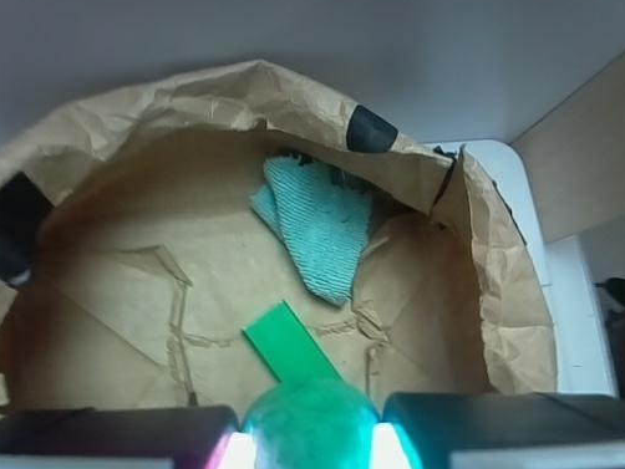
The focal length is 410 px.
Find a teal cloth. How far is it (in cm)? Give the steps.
Position in the image: (315, 205)
Endpoints: (255, 211), (364, 244)
Span in pixels = sqrt((364 - 255)^2 + (244 - 211)^2) = 114 px
Real span ≈ 6.6 cm
Distance = focal length * real span / span in pixels = 410 * 6.6 / 114 = 23.7 cm
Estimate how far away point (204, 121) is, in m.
0.167
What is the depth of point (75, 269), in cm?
22.8
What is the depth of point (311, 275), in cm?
22.9
